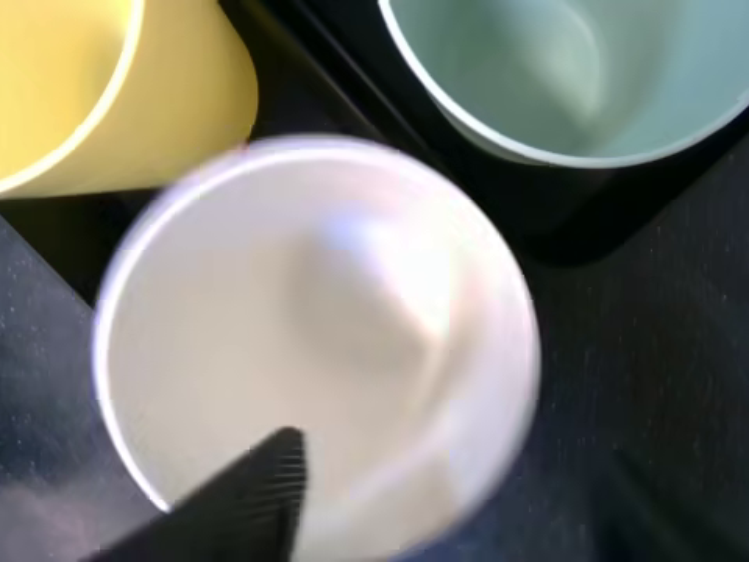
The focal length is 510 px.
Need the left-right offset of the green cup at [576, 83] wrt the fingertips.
4.0 cm right
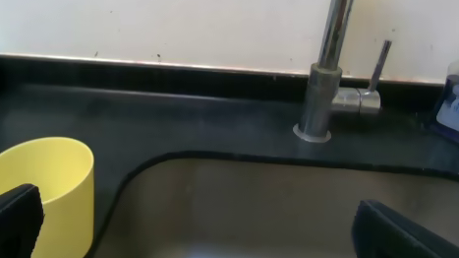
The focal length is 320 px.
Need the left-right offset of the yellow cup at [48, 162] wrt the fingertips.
12.4 cm left
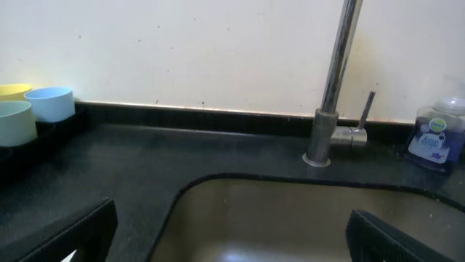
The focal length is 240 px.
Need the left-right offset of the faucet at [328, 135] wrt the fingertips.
16.1 cm right
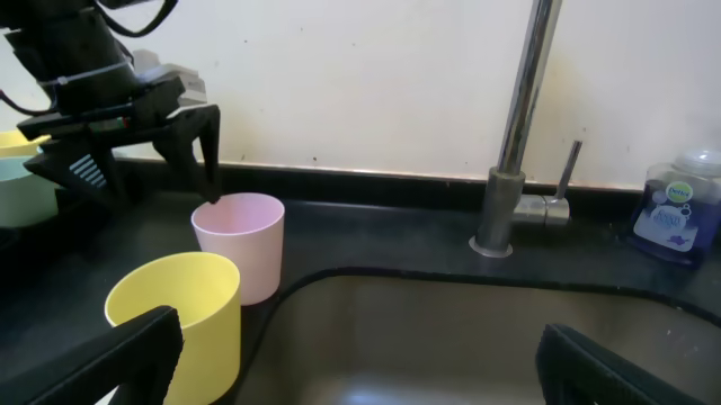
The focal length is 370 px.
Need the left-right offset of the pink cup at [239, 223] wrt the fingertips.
11.4 cm left
